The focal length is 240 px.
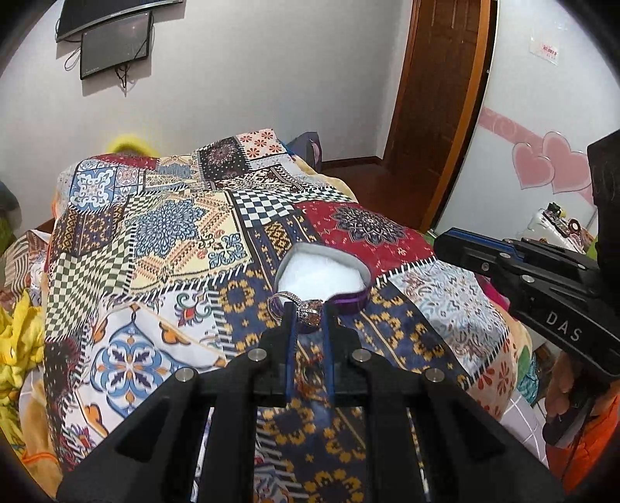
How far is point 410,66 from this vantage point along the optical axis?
1.423 metres

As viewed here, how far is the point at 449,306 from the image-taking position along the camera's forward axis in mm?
232

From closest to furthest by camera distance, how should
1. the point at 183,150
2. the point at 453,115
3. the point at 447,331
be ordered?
1. the point at 447,331
2. the point at 183,150
3. the point at 453,115

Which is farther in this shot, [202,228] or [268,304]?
[202,228]

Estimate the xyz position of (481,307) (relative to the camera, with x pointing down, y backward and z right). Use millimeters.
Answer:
(74, -239, 216)

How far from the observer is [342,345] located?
0.287 ft

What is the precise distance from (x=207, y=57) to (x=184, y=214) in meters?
1.201

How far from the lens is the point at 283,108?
1375mm

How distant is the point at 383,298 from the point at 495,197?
103.2 centimetres

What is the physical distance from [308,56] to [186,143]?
96.1 centimetres

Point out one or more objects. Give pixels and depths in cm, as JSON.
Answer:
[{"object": "wooden door", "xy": [438, 96], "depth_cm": 136.3}, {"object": "patchwork bedspread", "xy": [163, 231], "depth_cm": 30.6}, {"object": "purple heart-shaped box", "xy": [323, 271], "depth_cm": 26.2}, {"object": "large stone", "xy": [306, 311], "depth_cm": 12.8}]

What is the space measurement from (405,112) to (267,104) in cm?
118.2

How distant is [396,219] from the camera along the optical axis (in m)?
1.586

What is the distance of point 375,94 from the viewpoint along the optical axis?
166.7 centimetres

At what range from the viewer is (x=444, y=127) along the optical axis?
143.1 centimetres

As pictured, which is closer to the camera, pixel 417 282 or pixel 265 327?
pixel 265 327

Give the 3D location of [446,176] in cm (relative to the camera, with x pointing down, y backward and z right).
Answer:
(-37.1, -102.6, 68.4)

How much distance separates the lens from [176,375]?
6.3 cm
